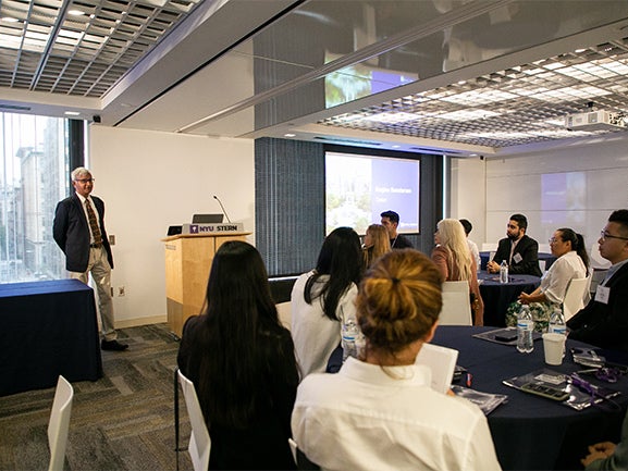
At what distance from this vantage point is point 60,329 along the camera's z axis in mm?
3828

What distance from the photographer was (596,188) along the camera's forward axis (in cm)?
808

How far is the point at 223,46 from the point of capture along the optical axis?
3389mm

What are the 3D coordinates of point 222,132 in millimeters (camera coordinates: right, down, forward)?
(-1267, -1436, 6695)

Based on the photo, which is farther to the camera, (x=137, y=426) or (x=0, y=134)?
(x=0, y=134)

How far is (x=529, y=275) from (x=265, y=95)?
350 centimetres

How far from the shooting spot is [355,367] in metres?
1.16

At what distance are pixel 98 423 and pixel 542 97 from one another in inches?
207

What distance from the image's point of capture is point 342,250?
2436 millimetres

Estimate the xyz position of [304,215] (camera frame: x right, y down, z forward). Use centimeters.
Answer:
(-16, -33, 798)

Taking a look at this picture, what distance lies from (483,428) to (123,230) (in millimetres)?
5958

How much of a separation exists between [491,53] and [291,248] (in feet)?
16.3

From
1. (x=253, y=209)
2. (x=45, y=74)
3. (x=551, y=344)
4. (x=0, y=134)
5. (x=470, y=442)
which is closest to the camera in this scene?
(x=470, y=442)

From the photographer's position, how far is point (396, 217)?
5743mm

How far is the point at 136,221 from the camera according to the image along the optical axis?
6362 millimetres

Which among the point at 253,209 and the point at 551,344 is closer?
the point at 551,344

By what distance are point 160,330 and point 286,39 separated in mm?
4120

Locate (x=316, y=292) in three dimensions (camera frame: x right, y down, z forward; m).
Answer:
(0.01, 0.29, 2.43)

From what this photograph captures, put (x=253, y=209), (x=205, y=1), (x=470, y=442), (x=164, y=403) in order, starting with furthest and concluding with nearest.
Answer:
(x=253, y=209) > (x=164, y=403) > (x=205, y=1) > (x=470, y=442)

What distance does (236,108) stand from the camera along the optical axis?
17.2 ft

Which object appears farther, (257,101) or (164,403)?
(257,101)

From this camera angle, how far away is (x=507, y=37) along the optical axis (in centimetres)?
315

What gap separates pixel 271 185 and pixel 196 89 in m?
3.19
